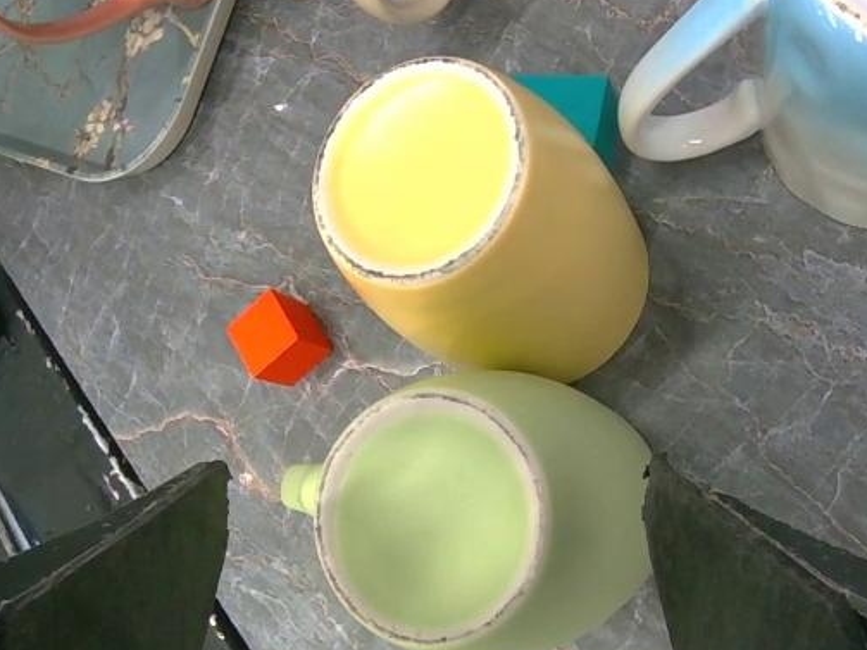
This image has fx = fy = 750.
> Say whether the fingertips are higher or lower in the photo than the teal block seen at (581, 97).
lower
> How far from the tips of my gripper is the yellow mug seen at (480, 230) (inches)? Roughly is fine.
2 inches
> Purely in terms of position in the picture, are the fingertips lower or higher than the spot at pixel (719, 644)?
higher
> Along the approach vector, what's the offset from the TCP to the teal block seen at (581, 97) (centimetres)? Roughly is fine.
15 centimetres
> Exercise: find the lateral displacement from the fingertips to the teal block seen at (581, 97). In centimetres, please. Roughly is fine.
5 centimetres right
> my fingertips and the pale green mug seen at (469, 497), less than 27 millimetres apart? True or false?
true
